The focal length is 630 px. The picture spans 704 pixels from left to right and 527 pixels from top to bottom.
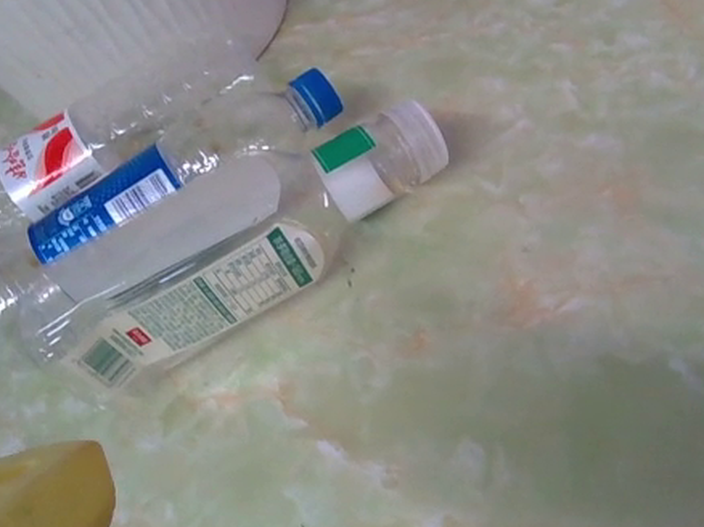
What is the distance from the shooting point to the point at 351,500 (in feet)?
0.827

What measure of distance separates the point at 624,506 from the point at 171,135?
0.280 m

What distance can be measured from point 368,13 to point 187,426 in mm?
302

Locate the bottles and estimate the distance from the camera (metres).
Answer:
(180, 245), 0.282 metres

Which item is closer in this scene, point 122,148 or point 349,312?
point 349,312

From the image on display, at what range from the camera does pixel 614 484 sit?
8.60 inches

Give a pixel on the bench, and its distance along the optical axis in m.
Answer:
(614, 156), 0.294 m

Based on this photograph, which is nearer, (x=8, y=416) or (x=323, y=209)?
(x=323, y=209)

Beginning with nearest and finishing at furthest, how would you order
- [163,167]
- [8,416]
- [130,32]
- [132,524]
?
[132,524]
[163,167]
[8,416]
[130,32]

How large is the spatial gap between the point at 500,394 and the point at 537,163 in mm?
123

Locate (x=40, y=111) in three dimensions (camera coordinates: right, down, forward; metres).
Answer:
(-0.212, -0.104, 0.439)

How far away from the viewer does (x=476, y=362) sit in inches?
10.37

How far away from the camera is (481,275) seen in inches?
11.25

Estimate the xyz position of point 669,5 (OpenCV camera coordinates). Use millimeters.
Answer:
(183, -149, 336)

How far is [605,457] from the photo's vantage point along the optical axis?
225 mm

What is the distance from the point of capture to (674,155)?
282mm

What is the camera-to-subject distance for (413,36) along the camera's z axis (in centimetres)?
40.4

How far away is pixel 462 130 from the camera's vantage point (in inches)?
13.43

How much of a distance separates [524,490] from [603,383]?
5.1 centimetres
